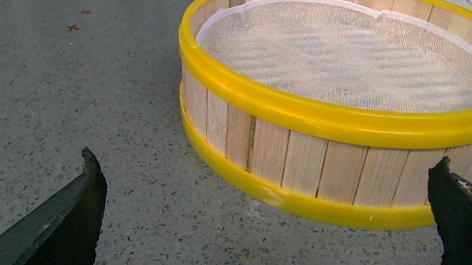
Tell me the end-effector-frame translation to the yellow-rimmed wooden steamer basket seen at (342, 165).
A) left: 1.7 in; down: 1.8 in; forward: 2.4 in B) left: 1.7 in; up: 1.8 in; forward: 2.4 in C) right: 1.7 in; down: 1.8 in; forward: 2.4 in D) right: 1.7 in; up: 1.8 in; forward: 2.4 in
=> C) right: 1.7 in; down: 1.8 in; forward: 2.4 in
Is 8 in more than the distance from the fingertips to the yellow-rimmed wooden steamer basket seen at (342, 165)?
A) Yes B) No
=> A) Yes
